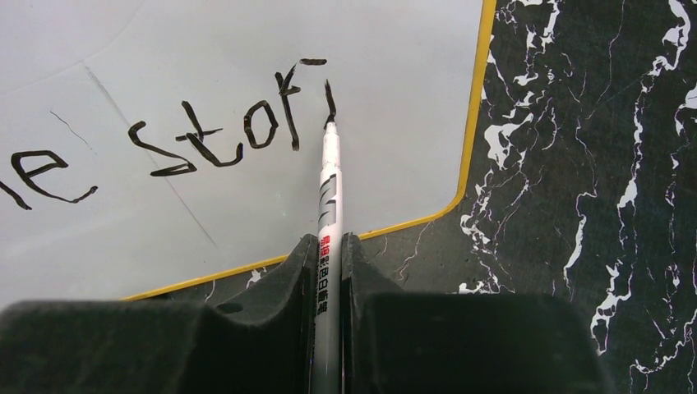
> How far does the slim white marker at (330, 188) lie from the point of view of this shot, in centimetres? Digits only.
15.3
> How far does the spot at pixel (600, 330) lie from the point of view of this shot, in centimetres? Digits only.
29.9
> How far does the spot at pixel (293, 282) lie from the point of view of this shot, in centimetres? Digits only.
9.3
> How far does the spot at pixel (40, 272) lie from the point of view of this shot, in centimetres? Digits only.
21.5
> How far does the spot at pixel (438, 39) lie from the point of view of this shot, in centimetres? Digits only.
16.0
